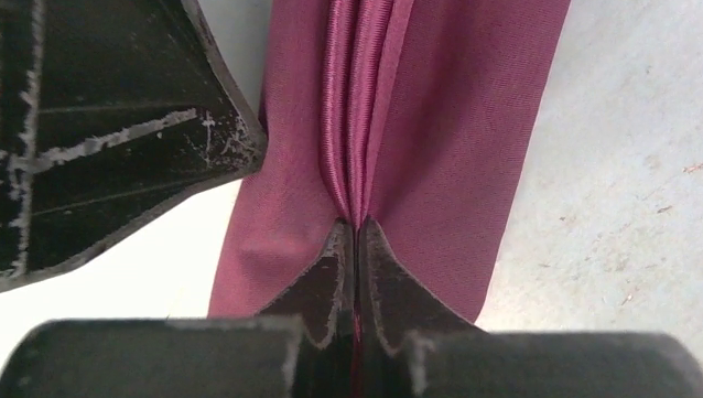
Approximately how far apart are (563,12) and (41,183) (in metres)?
0.15

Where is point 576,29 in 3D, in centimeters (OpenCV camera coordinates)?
(7.5, -5.6, 15.2)

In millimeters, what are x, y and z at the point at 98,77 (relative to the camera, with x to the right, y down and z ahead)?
(-47, -23, 88)

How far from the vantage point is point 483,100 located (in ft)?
0.48

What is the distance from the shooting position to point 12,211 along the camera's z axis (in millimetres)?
72

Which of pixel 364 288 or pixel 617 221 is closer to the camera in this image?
pixel 364 288

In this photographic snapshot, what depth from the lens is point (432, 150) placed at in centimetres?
15.0

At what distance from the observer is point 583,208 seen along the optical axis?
0.18m

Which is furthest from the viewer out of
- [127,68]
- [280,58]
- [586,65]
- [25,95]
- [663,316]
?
[663,316]

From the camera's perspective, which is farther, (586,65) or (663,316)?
(663,316)

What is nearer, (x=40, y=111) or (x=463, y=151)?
(x=40, y=111)

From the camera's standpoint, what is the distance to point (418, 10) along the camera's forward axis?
141 millimetres

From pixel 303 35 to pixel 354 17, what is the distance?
0.01m

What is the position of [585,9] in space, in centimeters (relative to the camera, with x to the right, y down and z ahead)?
(7.7, -6.2, 15.0)

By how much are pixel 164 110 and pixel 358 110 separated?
0.176 feet

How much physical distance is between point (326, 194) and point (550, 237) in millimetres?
91

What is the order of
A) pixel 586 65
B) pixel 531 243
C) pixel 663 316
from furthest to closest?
pixel 663 316
pixel 531 243
pixel 586 65

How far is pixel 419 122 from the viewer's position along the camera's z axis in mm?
151

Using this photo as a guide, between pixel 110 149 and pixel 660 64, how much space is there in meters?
0.17

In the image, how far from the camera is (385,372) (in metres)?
0.05

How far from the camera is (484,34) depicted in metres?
0.14

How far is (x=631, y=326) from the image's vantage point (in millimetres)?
199

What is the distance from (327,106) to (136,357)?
0.359 feet
